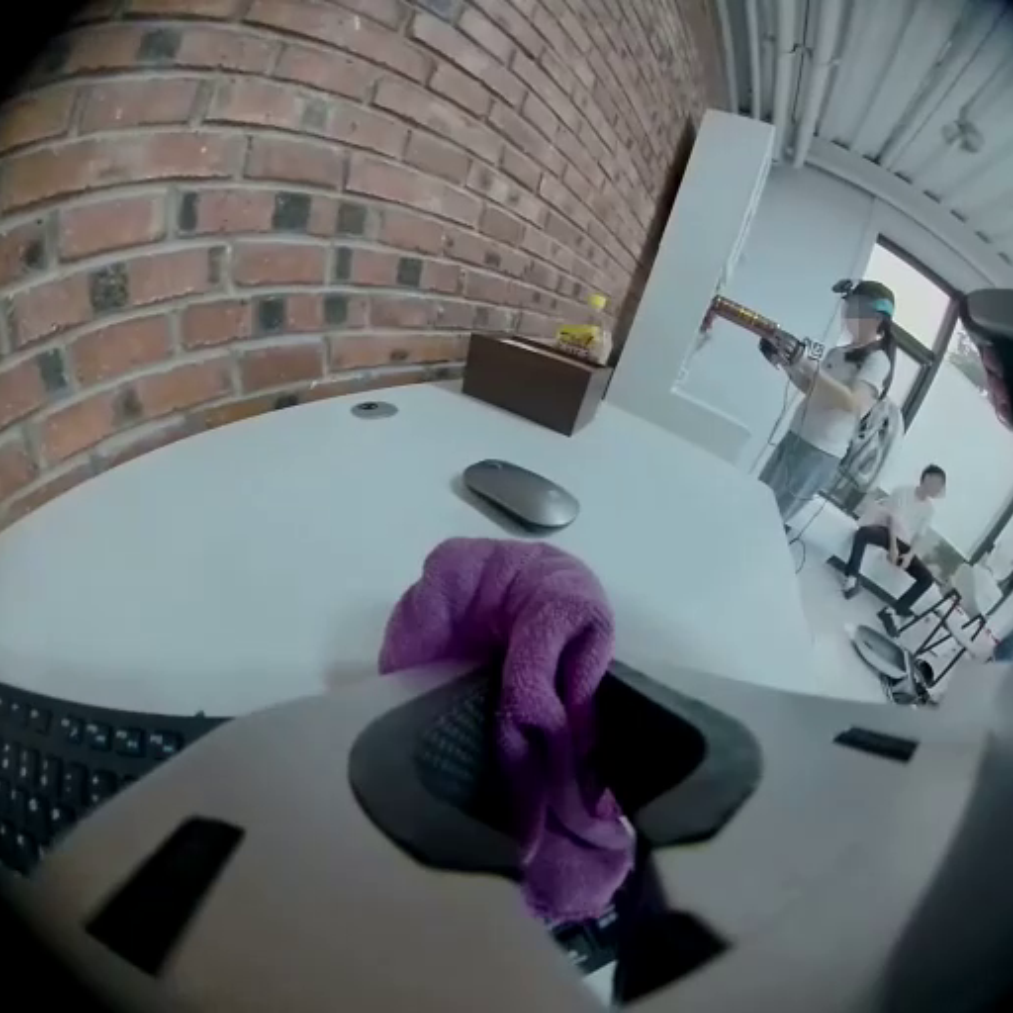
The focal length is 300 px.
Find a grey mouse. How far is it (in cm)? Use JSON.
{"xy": [523, 493], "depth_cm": 24.0}
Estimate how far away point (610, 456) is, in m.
0.402
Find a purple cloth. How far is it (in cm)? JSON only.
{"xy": [523, 602], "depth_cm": 9.5}
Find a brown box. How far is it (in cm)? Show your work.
Pixel: (554, 388)
Opposite edges: (521, 413), (543, 347)
Apparent size = √((543 - 521)² + (413 - 347)²) = 70 px
Physical size ≈ 9.9 cm
Distance = focal length · physical size / apparent size = 300 · 9.9 / 70 = 42.4 cm
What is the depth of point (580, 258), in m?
0.655
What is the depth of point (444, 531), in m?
0.208
